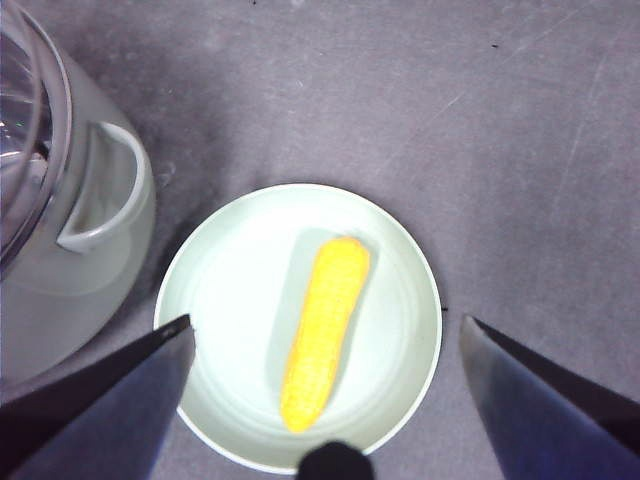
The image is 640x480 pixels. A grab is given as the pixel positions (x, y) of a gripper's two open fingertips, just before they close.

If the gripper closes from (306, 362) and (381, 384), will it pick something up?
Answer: No

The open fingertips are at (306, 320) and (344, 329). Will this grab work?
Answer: No

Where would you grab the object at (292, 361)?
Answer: [[286, 322], [358, 342]]

